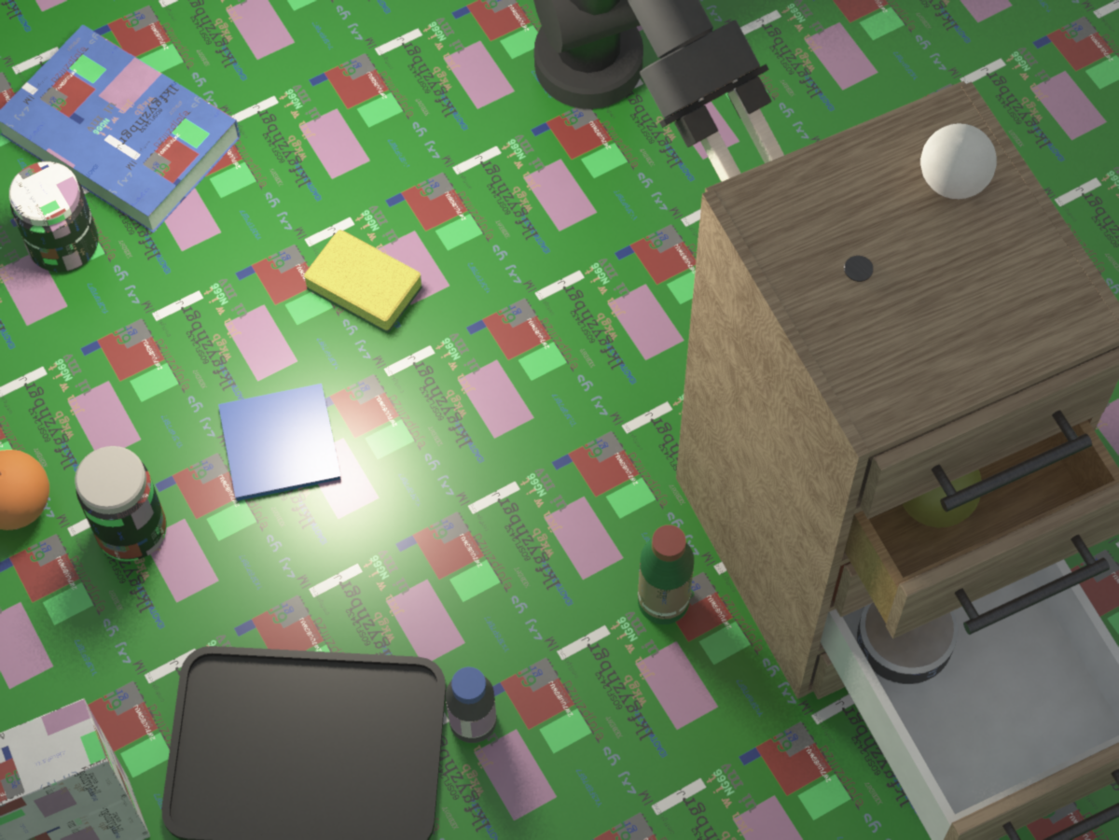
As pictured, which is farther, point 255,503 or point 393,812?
point 255,503

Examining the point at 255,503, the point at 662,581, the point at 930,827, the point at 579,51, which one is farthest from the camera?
the point at 579,51

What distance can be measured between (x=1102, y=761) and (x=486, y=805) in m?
0.554

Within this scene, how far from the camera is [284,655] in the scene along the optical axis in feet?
7.171

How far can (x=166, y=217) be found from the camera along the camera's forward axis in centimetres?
240.8

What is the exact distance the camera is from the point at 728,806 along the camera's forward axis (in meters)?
2.130

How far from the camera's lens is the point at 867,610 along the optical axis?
2.053 meters

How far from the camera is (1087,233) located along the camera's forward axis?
7.857 feet

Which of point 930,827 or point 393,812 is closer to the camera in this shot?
point 930,827

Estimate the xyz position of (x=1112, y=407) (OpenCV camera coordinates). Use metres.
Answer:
(0.544, -0.012, 2.307)

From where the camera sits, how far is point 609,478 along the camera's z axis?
2.276m

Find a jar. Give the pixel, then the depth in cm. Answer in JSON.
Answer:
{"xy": [53, 217], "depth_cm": 229.0}

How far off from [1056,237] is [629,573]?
0.610 m

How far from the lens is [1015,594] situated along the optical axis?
2.097 meters

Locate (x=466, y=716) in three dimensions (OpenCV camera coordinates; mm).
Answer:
(-83, 264, 2094)

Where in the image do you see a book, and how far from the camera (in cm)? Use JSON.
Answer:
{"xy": [118, 127], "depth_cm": 241.9}

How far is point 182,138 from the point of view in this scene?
2413 millimetres

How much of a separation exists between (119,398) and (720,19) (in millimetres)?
757

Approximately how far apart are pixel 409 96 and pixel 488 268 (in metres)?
0.225
